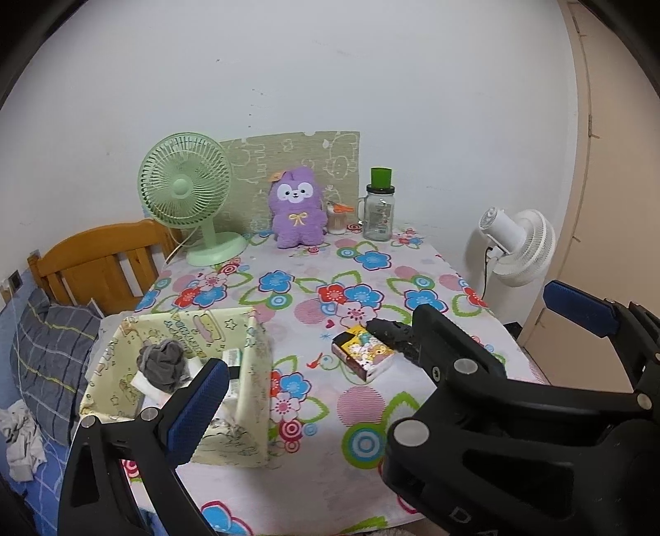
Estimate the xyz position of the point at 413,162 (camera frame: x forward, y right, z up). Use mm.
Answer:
(679, 249, 383)

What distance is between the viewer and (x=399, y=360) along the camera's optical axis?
13.01 inches

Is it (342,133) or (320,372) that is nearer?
(320,372)

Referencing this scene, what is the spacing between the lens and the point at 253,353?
0.757 ft

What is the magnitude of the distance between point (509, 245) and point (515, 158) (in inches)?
14.56

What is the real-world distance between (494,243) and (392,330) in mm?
628

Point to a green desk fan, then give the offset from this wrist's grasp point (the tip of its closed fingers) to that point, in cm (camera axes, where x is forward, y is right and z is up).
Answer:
(186,194), offset (29.6, -29.5, 22.5)

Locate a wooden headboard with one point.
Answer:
[99,264]

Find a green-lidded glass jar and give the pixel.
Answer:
[378,208]

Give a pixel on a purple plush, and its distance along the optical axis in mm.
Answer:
(295,212), 597 mm

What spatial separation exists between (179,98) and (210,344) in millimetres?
678

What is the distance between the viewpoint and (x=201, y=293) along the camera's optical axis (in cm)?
47.2

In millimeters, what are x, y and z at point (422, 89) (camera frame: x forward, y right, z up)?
(543, 266, 586)

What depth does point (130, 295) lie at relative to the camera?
747 mm

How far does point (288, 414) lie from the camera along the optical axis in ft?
0.880

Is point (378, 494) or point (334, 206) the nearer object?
point (378, 494)

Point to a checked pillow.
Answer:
(50, 363)

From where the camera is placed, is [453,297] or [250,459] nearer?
[250,459]

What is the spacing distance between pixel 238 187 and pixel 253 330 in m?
0.552

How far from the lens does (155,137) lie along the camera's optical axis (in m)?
0.503

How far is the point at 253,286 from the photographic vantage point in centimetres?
48.7

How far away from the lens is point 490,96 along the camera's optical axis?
54.5 centimetres

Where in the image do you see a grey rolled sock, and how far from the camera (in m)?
(162, 365), 0.218 m
